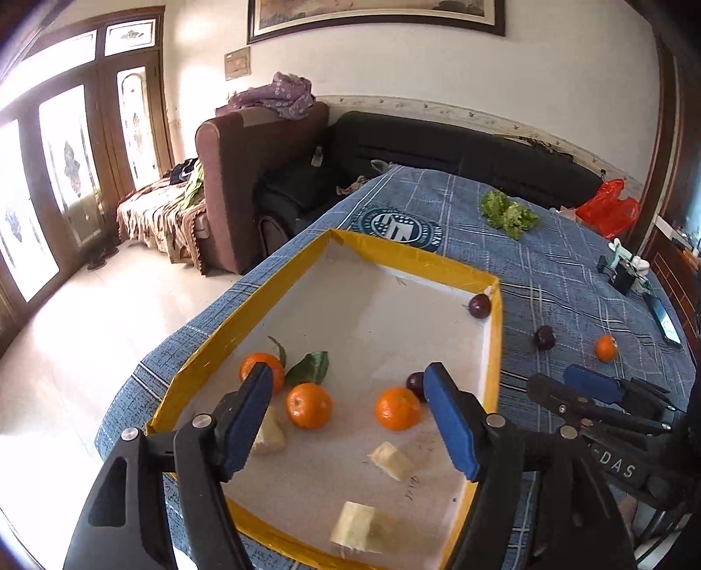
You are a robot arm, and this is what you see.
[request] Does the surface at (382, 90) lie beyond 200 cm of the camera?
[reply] nope
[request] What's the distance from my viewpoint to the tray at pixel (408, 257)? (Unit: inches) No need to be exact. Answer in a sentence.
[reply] In camera coordinates, the tray at pixel (408, 257) has a depth of 13 in.
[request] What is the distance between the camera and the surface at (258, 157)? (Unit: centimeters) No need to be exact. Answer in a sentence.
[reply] The range from the camera to the surface at (258, 157) is 117 cm.
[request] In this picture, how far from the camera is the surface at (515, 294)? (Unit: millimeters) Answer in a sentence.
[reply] From the viewpoint of this photo, the surface at (515, 294) is 318 mm away.
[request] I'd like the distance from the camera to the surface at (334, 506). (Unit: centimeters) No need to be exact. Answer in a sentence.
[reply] Along the camera's viewing axis, the surface at (334, 506) is 14 cm out.
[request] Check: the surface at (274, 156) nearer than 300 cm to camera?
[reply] yep
